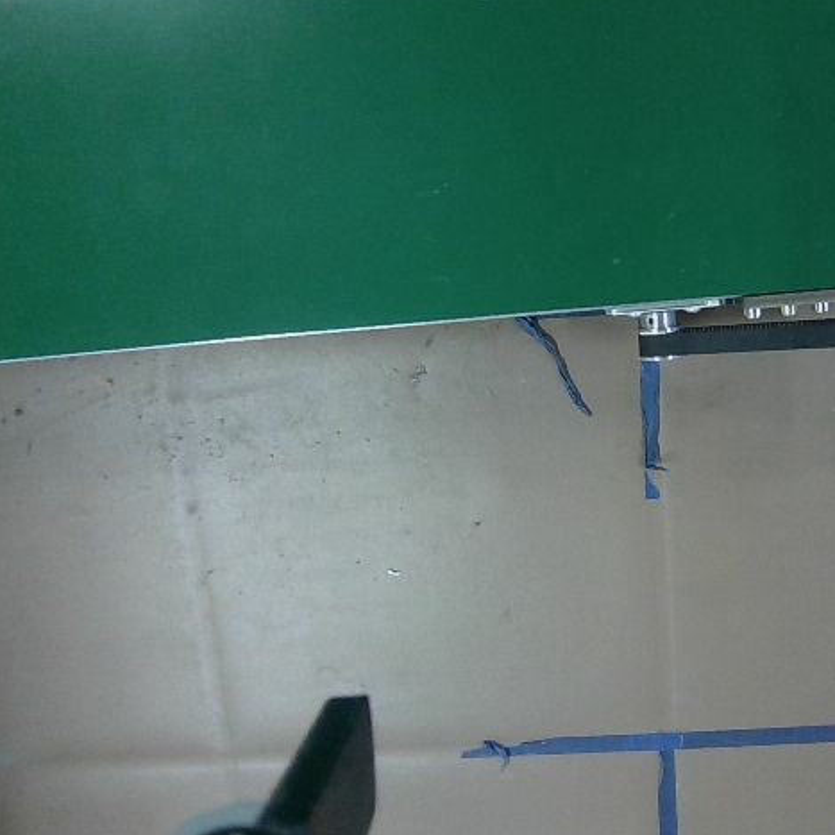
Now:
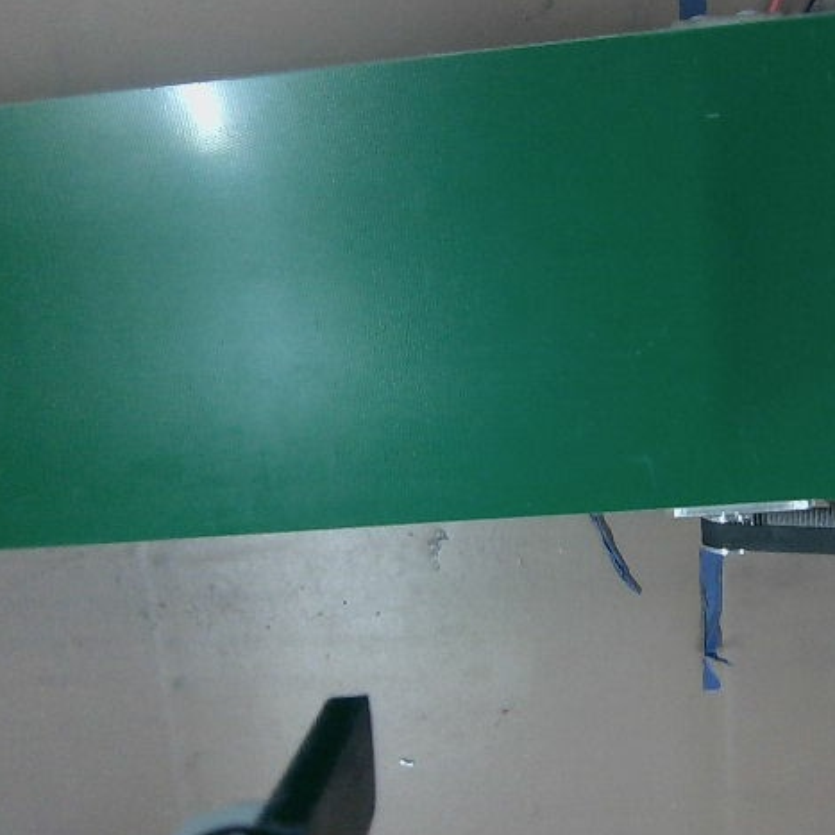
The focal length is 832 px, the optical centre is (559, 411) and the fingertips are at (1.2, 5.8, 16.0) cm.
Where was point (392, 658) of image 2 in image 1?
[380, 479]
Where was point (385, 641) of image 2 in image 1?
[374, 464]
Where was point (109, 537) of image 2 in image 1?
[130, 343]
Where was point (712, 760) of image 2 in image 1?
[654, 562]
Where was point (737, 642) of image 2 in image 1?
[673, 457]
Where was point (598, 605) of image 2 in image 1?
[555, 428]
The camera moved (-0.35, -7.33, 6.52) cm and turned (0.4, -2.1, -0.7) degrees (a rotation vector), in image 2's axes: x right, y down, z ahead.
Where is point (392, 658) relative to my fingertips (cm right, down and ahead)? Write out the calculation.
Same point in image 1: (380, 479)
Lens distortion: small
Without the rotation = (380, 479) rotated by (-0.4, 2.1, 0.7) degrees = (411, 482)
Parallax in y = 482 − 658 = -176 px
Pixels from centre = 482 − 411 = 71 px
Depth = (focal length × move down − pixels from centre × move ahead) ÷ parallax = (832 × (-7.33) − 71 × 6.52) ÷ (-176) = (-6098.56 − 462.92) ÷ (-176) = -6561.48 ÷ (-176) = 37.3 cm
Right of the camera = (x − centre x) × depth ÷ focal length = (392 − 559) × 37.3 ÷ 832 = -7.5 cm
Down from the camera = (y − centre y) × depth ÷ focal length = (658 − 411) × 37.3 ÷ 832 = 11.1 cm
From the fingertips = (right, down, depth) − fingertips = (-7.5, 11.1, 37.3) − (1.2, 5.8, 16.0) = (-8.7, 5.3, 21.3) cm
Between the fingers? no
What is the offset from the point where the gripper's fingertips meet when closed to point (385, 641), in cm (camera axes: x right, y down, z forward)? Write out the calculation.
Same point in image 1: (374, 464)
Lens distortion: small
Without the rotation = (374, 464) rotated by (-0.4, 2.1, 0.7) degrees = (405, 467)
Parallax in y = 467 − 641 = -174 px
Pixels from centre = 467 − 411 = 56 px
Depth = (focal length × move down − pixels from centre × move ahead) ÷ parallax = (832 × (-7.33) − 56 × 6.52) ÷ (-174) = (-6098.56 − 365.12) ÷ (-174) = -6463.68 ÷ (-174) = 37.1 cm
Right of the camera = (x − centre x) × depth ÷ focal length = (385 − 559) × 37.1 ÷ 832 = -7.8 cm
Down from the camera = (y − centre y) × depth ÷ focal length = (641 − 411) × 37.1 ÷ 832 = 10.3 cm
From the fingertips = (right, down, depth) − fingertips = (-7.8, 10.3, 37.1) − (1.2, 5.8, 16.0) = (-9.0, 4.5, 21.1) cm
Between the fingers? no
